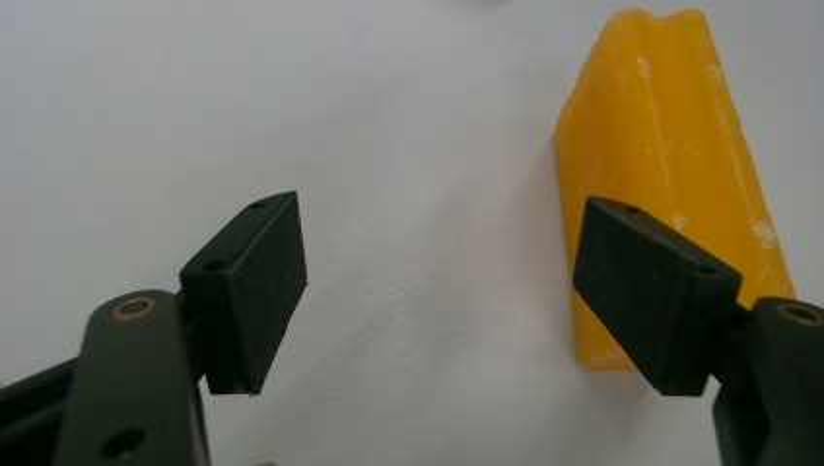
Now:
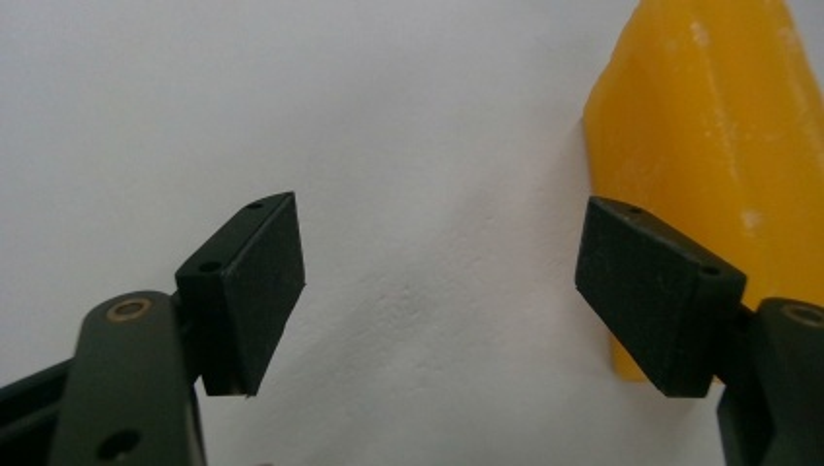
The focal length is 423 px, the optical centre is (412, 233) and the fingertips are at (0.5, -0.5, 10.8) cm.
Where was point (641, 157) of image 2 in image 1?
[598, 169]
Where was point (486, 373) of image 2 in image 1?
[463, 363]
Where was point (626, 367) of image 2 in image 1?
[589, 357]
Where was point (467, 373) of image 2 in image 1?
[446, 363]
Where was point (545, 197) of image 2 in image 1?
[518, 205]
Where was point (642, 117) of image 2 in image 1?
[599, 135]
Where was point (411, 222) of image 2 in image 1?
[397, 225]
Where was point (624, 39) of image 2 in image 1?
[586, 69]
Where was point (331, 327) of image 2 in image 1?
[322, 319]
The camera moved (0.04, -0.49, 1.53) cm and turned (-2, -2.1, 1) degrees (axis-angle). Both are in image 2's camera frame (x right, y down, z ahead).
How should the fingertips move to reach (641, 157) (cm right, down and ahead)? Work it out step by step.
Same point in image 1: (598, 169)
Lens distortion: small
Without the rotation = (598, 169) rotated by (2, 2.1, -1) degrees = (617, 149)
Parallax in x = 617 - 641 = -24 px
Pixels from centre = 617 - 412 = 205 px
Depth = (focal length × move right - pixels from centre × move ahead) / parallax = (423 × 0.04 - 205 × 1.53) / (-24) = (16.92 - 313.65) / (-24) = -296.73 / (-24) = 12.4 cm
Right of the camera = (x - centre x) × depth / focal length = (641 - 412) × 12.4 / 423 = 6.7 cm
Down from the camera = (y - centre y) × depth / focal length = (157 - 233) × 12.4 / 423 = -2.2 cm
From the fingertips = (right, down, depth) - fingertips = (6.7, -2.2, 12.4) - (0.5, -0.5, 10.8) = (6.2, -1.7, 1.6) cm
If I closed now, would that point be between the fingertips? no
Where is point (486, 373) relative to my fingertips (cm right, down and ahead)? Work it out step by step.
Same point in image 1: (463, 363)
Lens distortion: small
Without the rotation = (463, 363) rotated by (2, 2.1, -1) degrees = (480, 347)
Parallax in y = 347 - 373 = -26 px
Pixels from centre = 347 - 233 = 114 px
Depth = (focal length × move down - pixels from centre × move ahead) / parallax = (423 × (-0.49) - 114 × 1.53) / (-26) = (-207.27 - 174.42) / (-26) = -381.69 / (-26) = 14.7 cm
Right of the camera = (x - centre x) × depth / focal length = (486 - 412) × 14.7 / 423 = 2.6 cm
Down from the camera = (y - centre y) × depth / focal length = (373 - 233) × 14.7 / 423 = 4.9 cm
From the fingertips = (right, down, depth) - fingertips = (2.6, 4.9, 14.7) - (0.5, -0.5, 10.8) = (2.1, 5.4, 3.9) cm
If I closed now, would that point be between the fingertips? no
